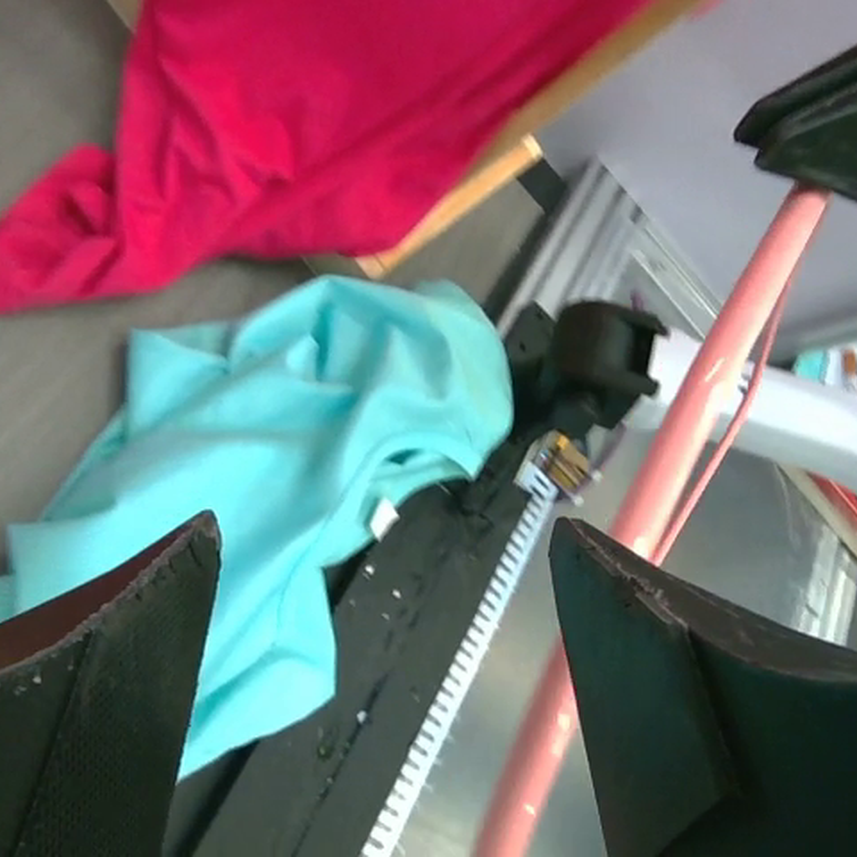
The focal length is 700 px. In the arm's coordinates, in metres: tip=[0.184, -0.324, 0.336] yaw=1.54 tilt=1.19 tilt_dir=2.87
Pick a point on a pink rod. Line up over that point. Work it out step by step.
Pink rod: at (538, 750)
Spot straight below the gripper: (115, 576)
Gap right in the picture ≈ 0.037 m
Gap up in the picture ≈ -0.050 m
Picture right, in the arm's axes = (cos(yaw), sin(yaw)) = (cos(1.54), sin(1.54)) = (0.031, 1.000)
Picture up, in the arm's axes = (-sin(yaw), cos(yaw)) = (-1.000, 0.031)
Move = gap right · picture right + gap up · picture up = 0.037 · (0.031, 1.000) + (-0.050) · (-1.000, 0.031) = (0.051, 0.035) m
New position = tip + move = (0.184, -0.324) + (0.051, 0.035) = (0.235, -0.289) m
Length of the move = √(0.051² + 0.035²) = 0.062 m
Lined up before the move (within 0.02 m)? 0.062 ≥ 0.02, so no
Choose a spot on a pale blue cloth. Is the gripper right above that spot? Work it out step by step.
Pale blue cloth: at (356, 393)
Spot straight below the gripper: (115, 576)
Gap right in the picture ≈ 0.122 m
Gap up in the picture ≈ 0.114 m
Picture right, in the arm's axes = (cos(yaw), sin(yaw)) = (cos(1.54), sin(1.54)) = (0.031, 1.000)
Picture up, in the arm's axes = (-sin(yaw), cos(yaw)) = (-1.000, 0.031)
Move = gap right · picture right + gap up · picture up = 0.122 · (0.031, 1.000) + 0.114 · (-1.000, 0.031) = (-0.110, 0.126) m
New position = tip + move = (0.184, -0.324) + (-0.110, 0.126) = (0.074, -0.198) m
Length of the move = √((-0.110)² + 0.126²) = 0.167 m
Lined up (within 0.02 m)? 0.167 ≥ 0.02, so no
